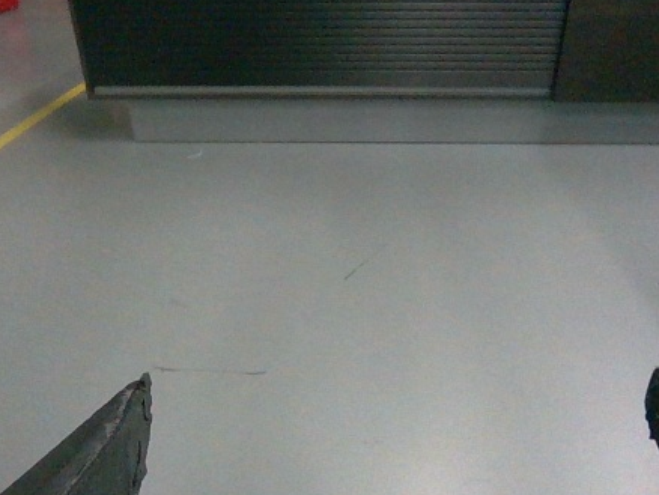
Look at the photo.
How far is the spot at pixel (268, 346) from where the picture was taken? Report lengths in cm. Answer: About 103.4 cm
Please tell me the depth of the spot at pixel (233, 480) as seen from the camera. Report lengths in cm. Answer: About 79.5 cm
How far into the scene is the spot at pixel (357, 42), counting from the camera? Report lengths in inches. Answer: About 65.5 in
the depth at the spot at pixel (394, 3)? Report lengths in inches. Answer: About 63.3 in
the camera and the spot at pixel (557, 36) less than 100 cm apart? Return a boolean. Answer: False
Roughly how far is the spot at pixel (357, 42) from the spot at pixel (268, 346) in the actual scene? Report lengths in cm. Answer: About 98.2 cm
